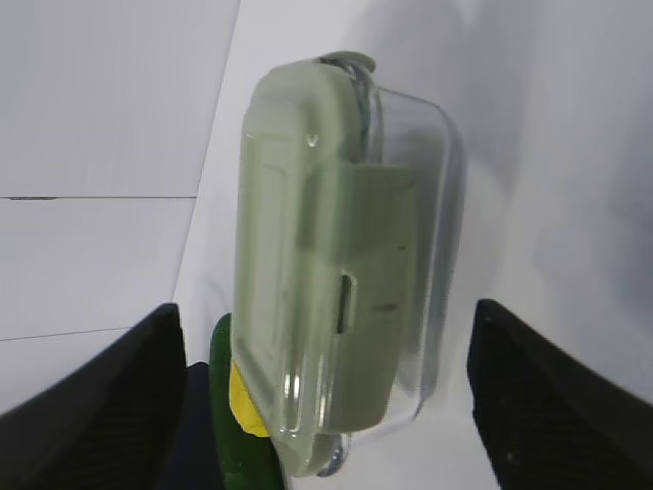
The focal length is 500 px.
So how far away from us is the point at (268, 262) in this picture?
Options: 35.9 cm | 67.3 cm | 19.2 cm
19.2 cm
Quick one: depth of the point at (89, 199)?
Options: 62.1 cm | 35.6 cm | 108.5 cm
62.1 cm
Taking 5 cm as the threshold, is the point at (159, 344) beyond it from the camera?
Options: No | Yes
Yes
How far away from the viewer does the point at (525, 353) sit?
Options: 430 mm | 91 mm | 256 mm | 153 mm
91 mm
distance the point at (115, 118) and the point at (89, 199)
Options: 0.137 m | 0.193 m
0.137 m
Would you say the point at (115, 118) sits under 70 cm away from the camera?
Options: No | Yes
Yes
